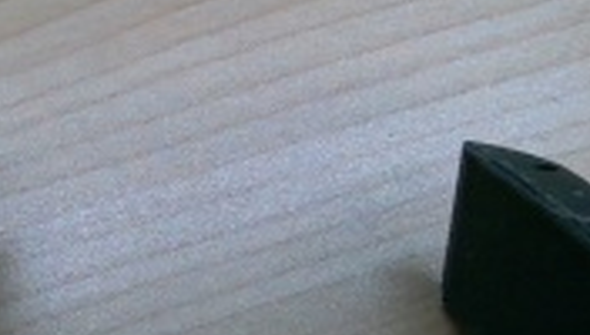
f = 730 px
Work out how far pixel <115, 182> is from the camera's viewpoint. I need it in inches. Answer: 4.4
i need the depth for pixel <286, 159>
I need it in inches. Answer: 4.7
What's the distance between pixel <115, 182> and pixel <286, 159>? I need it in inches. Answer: 1.1
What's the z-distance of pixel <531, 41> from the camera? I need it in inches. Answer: 5.5
